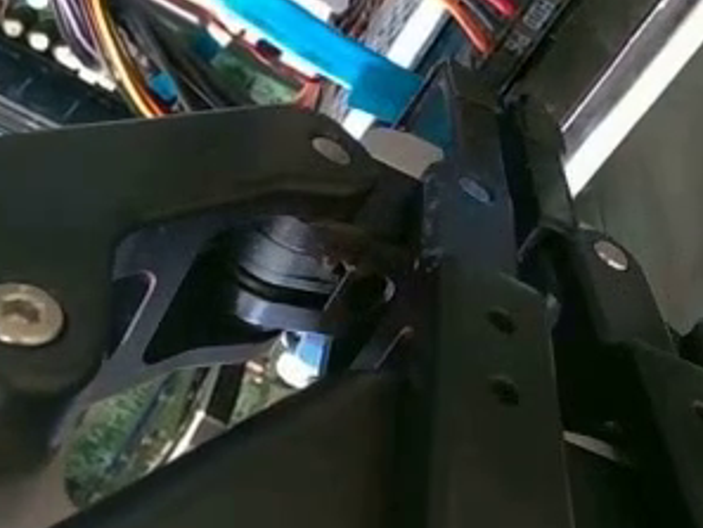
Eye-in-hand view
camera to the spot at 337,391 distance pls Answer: Around 3 in.
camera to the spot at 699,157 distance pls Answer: Around 10 in.
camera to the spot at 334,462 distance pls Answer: Around 3 in.
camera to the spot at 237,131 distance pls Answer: Around 4 in.
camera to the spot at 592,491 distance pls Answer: Around 4 in.
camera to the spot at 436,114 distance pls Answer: Around 6 in.
